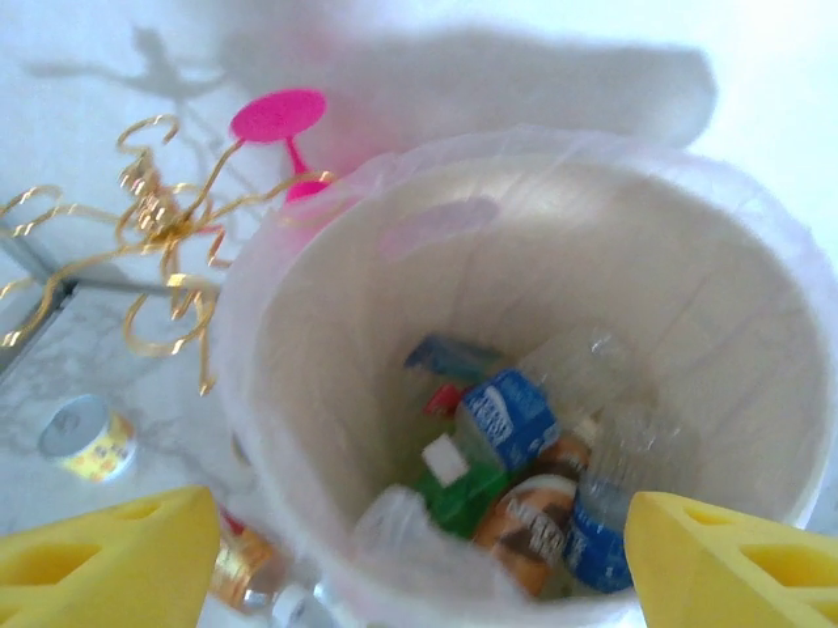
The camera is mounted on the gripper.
**Question:** If the gripper were moved to the right, would it end up farther from the blue-labelled bottle at (504,418)? Return JSON.
**Answer:** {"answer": false}

**Question:** hand left of the brown-labelled bottle at (530,525)? Return JSON.
**Answer:** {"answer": true}

**Question:** Which direction in the image, down or up, should the brown-labelled bottle at (530,525) be moved toward the blue-labelled bottle at (504,418)? Return JSON.
**Answer:** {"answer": "up"}

